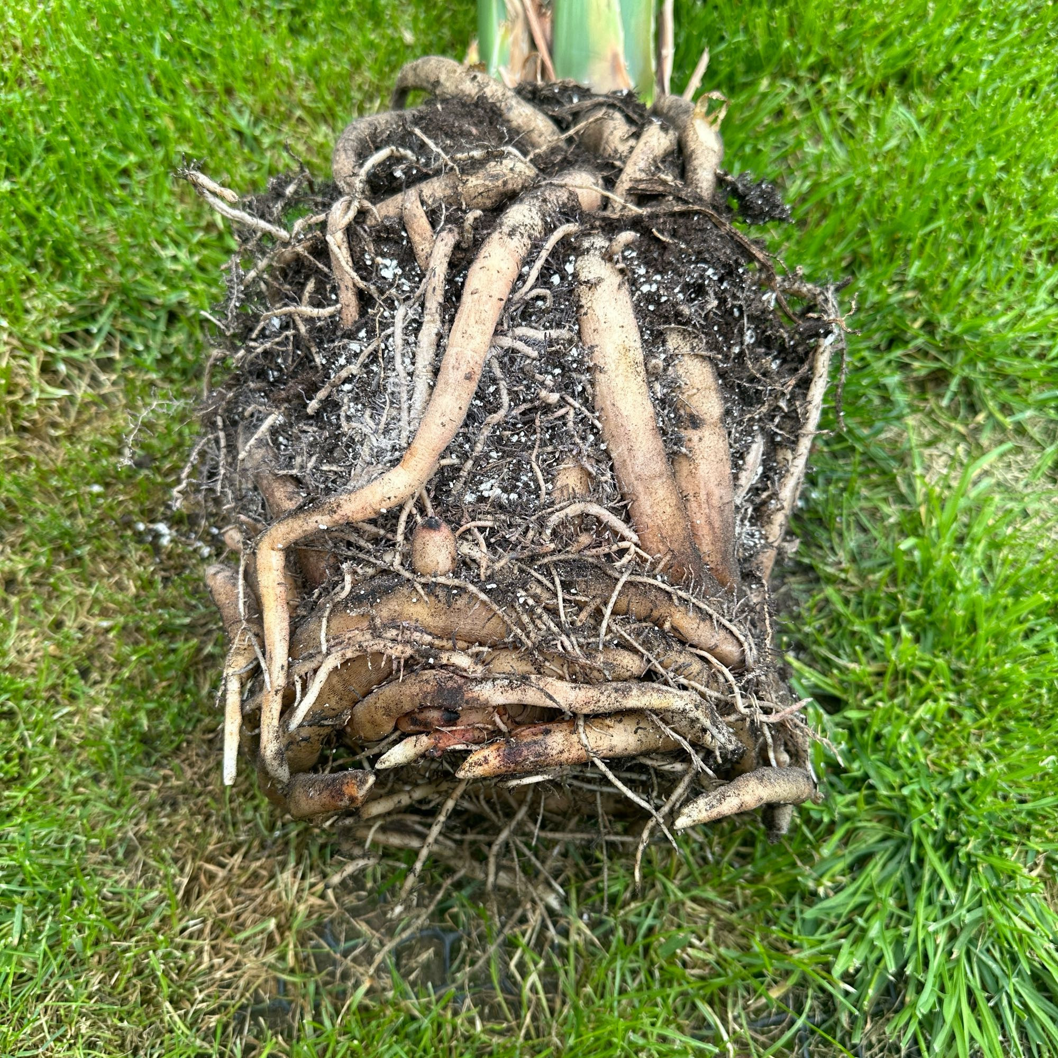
Operator: Camera-to-severed root end at <749, 794> range? No need to be exact.
Robot: 47 centimetres
Operator: Does the severed root end at <749, 794> have a width larger than 3.2 centimetres?
Robot: no
